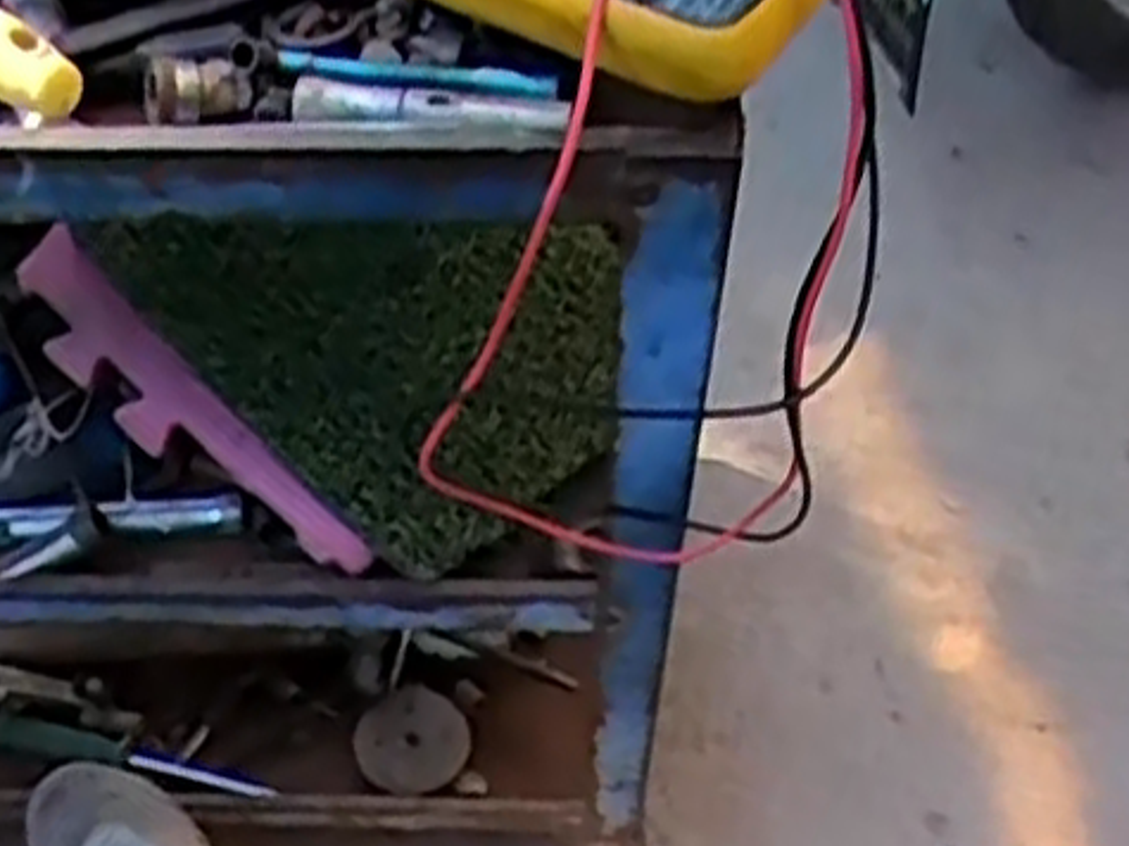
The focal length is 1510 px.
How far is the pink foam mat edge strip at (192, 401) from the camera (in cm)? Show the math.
Edge pixels: (35, 246), (347, 574)
Actual size ≈ 23.1 cm
Size in pixels = √((347 - 35)² + (574 - 246)²) = 453 px
Distance = focal length · actual size / size in pixels = 1510 · 23.1 / 453 = 77.0 cm
